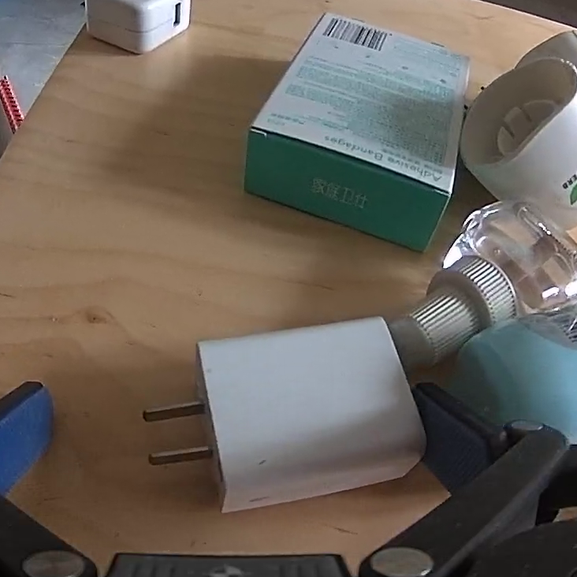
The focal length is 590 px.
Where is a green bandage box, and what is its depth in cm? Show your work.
Position in the image: (355, 135)
Opposite edges: (270, 94), (456, 158)
Apparent size = sqrt((456 - 270)^2 + (158 - 94)^2) = 197 px
Actual size ≈ 6.7 cm
Depth = focal length * actual size / apparent size = 590 * 6.7 / 197 = 20.1 cm
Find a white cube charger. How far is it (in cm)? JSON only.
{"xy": [139, 9], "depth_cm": 24.6}
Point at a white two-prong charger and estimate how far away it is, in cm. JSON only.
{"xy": [301, 418], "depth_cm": 12.4}
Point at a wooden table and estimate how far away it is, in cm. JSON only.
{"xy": [107, 231], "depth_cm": 19.5}
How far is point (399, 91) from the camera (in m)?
0.206
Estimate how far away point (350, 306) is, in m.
0.183
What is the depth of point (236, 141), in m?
0.228
